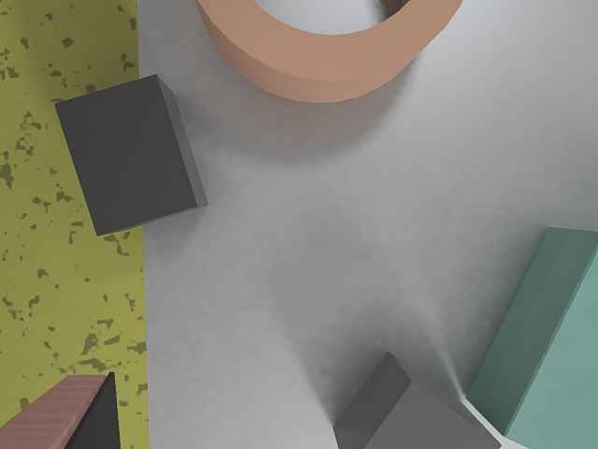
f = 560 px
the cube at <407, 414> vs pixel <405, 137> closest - The cube at <407, 414>.
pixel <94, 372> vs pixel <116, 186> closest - Pixel <116, 186>.
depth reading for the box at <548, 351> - 8.4 inches.
